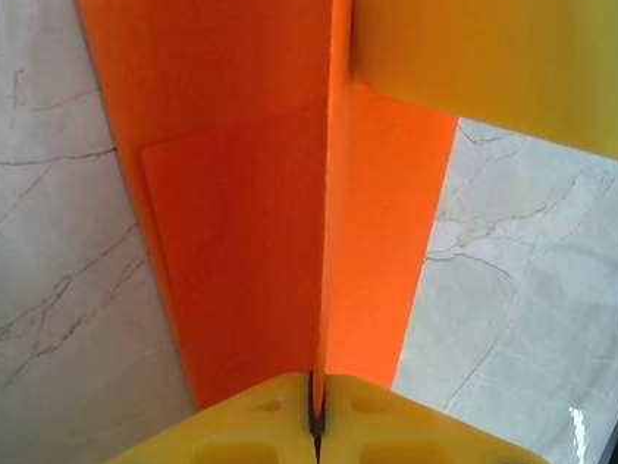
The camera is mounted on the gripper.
Query: How far is the surface at x=50, y=119 located from the surface at x=229, y=134? Reply in plain English.
Result: Approximately 2.8 centimetres.
Query: How far is the surface at x=515, y=171 located from the surface at x=582, y=59? Reply in plain English.
Result: Approximately 12.4 centimetres.
Query: How far is the surface at x=263, y=455 located from the surface at x=319, y=12? Reply in plain English.
Result: Approximately 7.1 centimetres.
